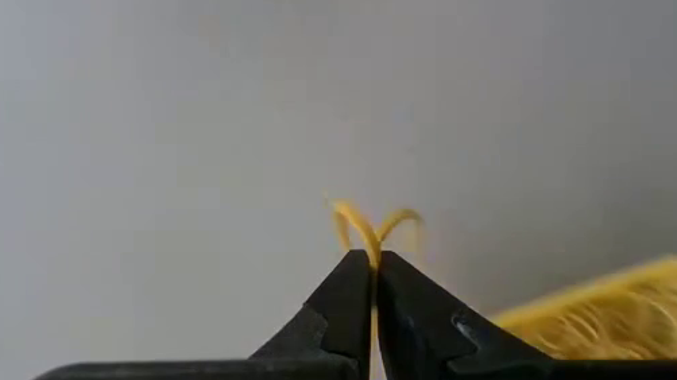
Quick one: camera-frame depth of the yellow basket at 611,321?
Depth: 22.2 cm.
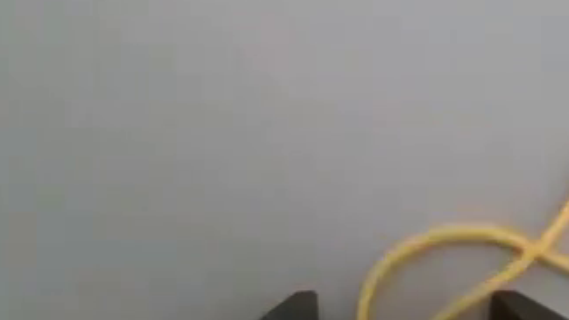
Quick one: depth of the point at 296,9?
Depth: 10.4 cm.
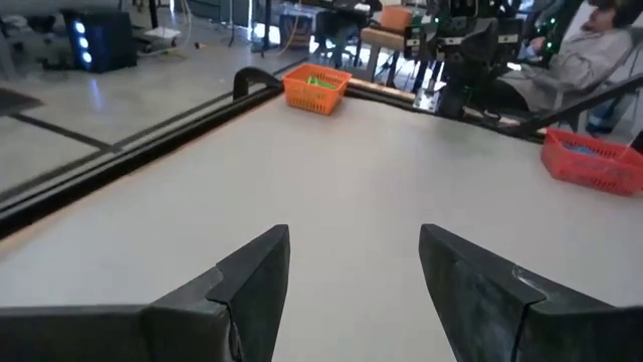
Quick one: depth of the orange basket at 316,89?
Depth: 61.8 cm.
